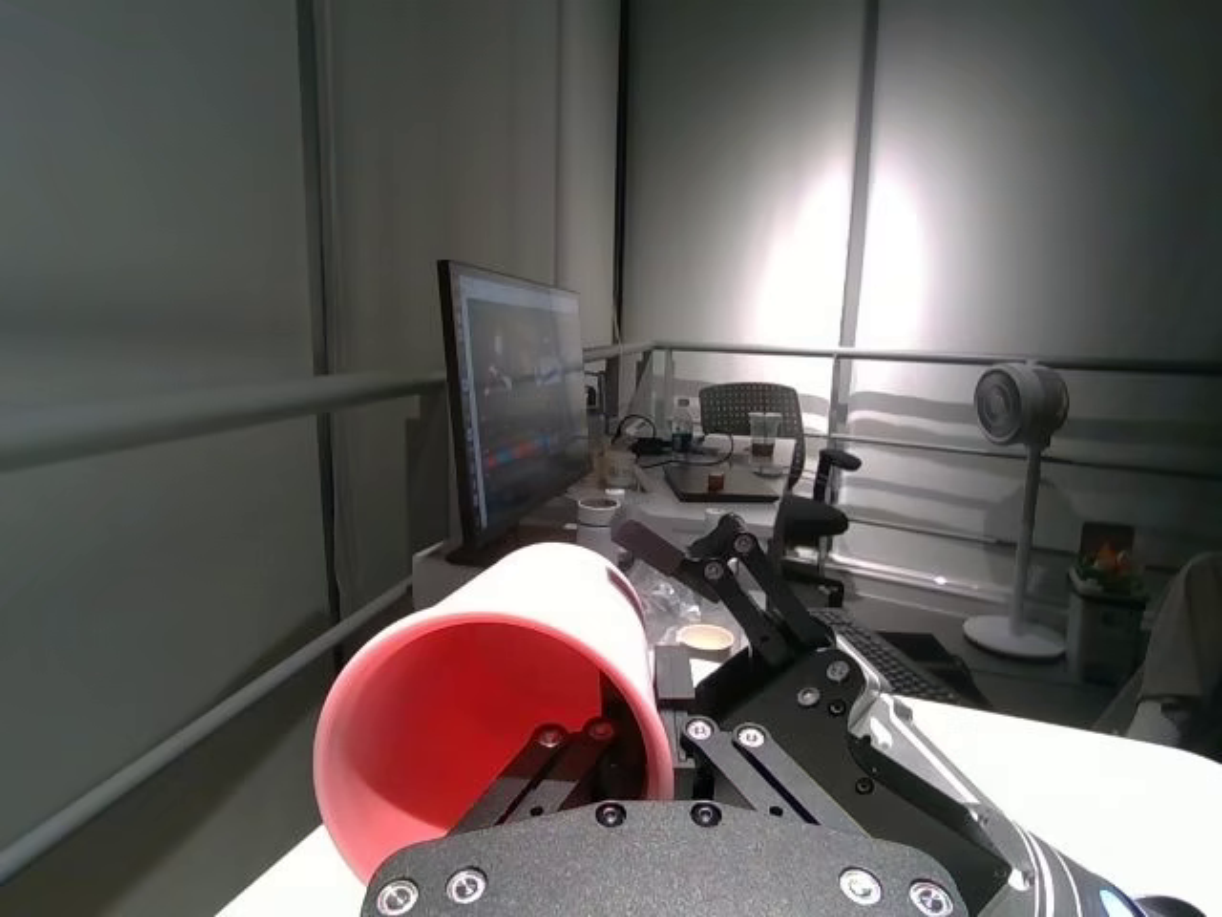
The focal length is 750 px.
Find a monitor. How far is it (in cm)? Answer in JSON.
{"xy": [516, 367], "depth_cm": 112.5}
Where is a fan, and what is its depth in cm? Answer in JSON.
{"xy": [1020, 396], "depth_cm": 225.3}
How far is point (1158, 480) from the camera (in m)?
2.514
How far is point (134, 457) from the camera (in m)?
0.888
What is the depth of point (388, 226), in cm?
138.0
